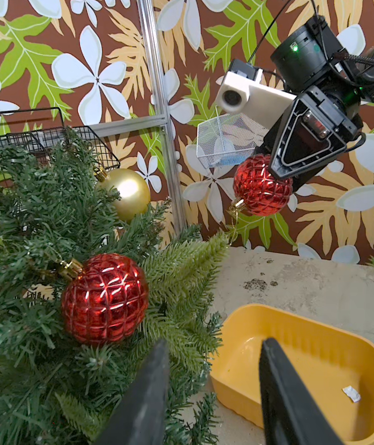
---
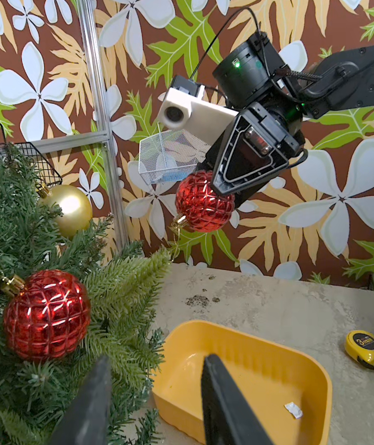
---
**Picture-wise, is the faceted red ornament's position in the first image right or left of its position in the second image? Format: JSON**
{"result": "right"}

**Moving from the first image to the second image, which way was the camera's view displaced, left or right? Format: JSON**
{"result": "right"}

